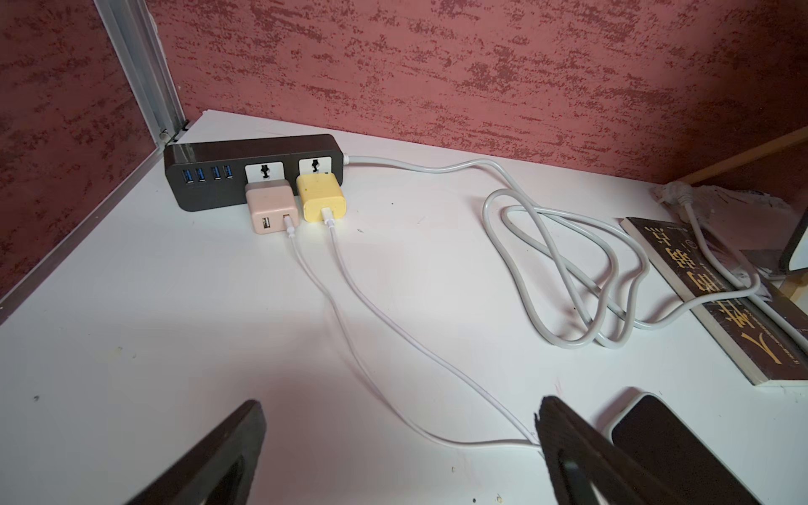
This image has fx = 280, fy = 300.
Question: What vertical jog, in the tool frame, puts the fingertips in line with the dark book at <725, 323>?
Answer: 4.1 inches down

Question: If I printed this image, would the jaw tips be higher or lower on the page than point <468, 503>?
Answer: Higher

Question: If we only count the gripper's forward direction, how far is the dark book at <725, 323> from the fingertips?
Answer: Approx. 6.5 inches

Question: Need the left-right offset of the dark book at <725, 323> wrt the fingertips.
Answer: 13.1 inches to the right

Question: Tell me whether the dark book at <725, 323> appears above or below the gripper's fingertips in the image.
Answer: Above

